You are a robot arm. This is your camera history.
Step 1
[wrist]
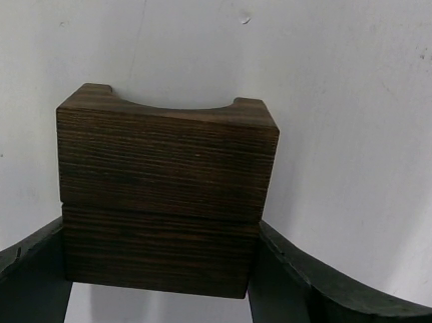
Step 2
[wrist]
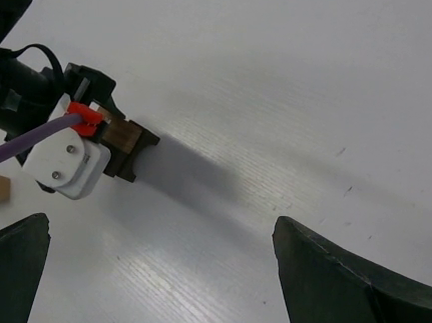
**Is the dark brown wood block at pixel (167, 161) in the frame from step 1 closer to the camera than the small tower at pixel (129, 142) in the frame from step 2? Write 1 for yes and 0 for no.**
1

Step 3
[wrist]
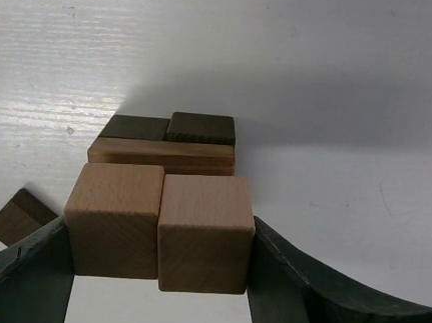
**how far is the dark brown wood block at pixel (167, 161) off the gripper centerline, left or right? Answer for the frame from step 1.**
Right by 0.3 centimetres

